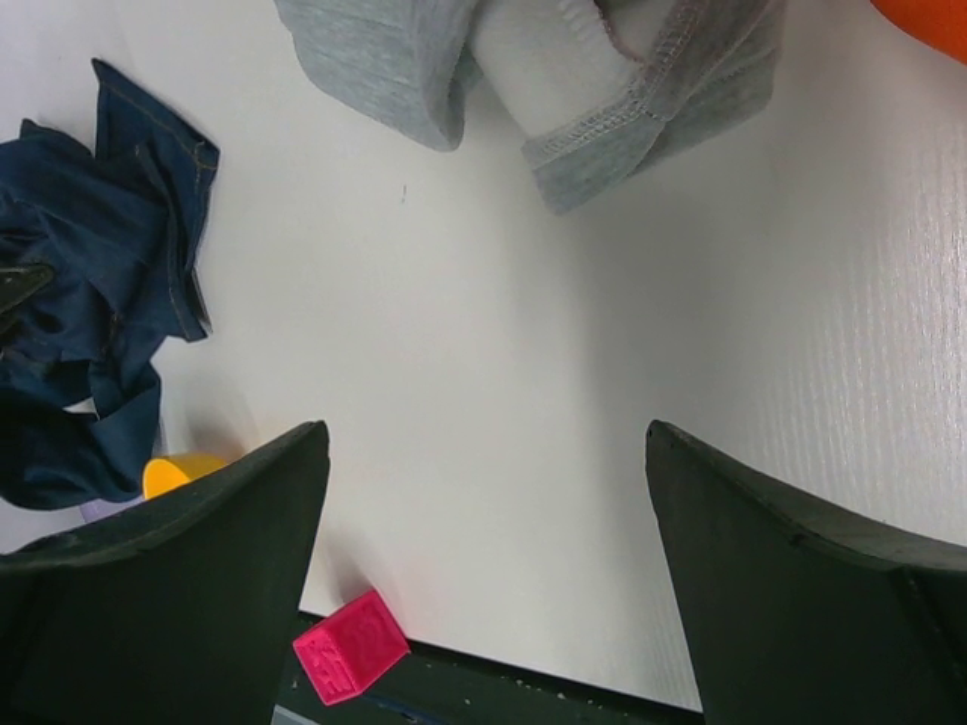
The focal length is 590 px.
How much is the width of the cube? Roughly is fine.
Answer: roughly 8cm
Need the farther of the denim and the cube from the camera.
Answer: I think the denim.
